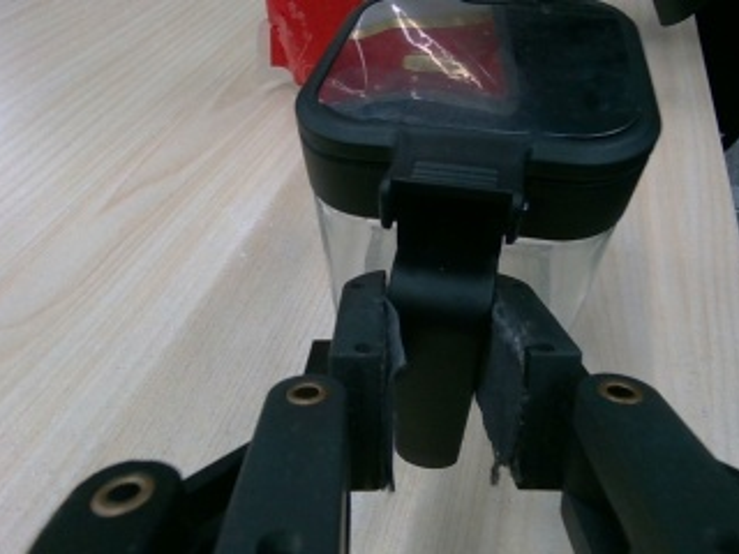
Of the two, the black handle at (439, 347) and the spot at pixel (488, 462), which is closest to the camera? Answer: The black handle at (439, 347), it seems.
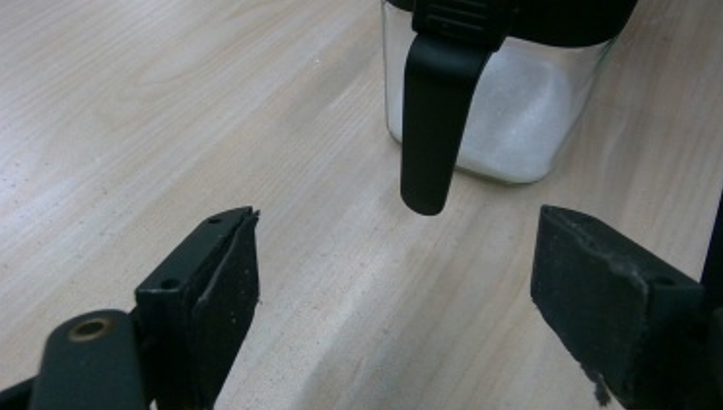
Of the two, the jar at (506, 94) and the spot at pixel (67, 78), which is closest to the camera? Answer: The jar at (506, 94), it seems.
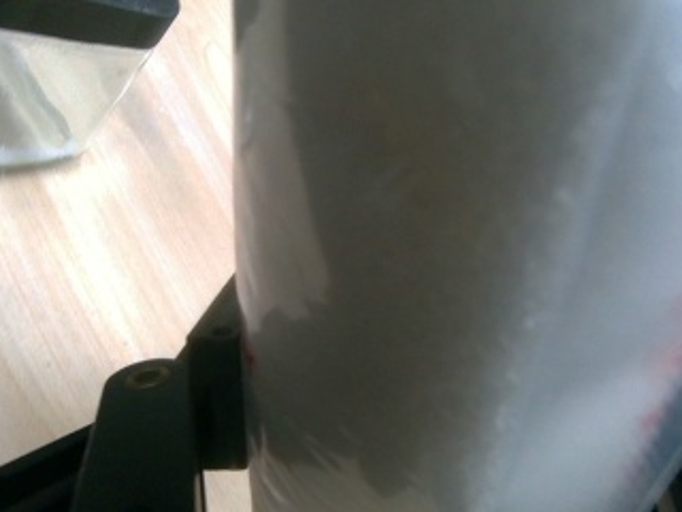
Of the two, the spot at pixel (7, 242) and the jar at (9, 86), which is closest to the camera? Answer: The spot at pixel (7, 242), it seems.
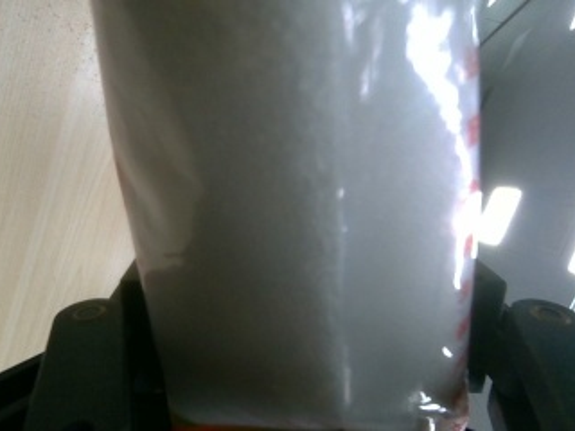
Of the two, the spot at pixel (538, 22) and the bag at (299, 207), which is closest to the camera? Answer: The bag at (299, 207), it seems.
